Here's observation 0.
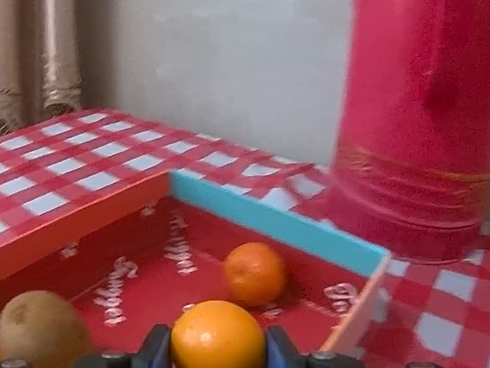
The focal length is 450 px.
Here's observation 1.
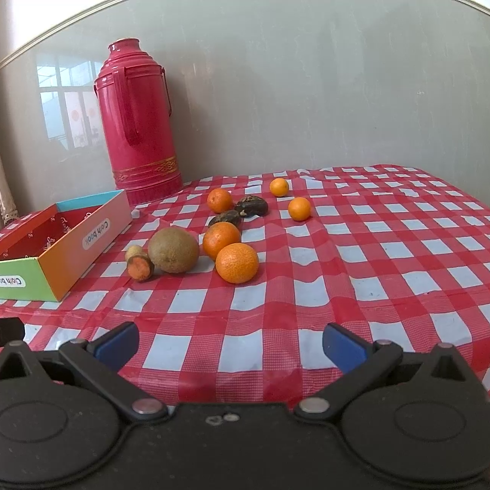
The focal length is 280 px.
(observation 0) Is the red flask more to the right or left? right
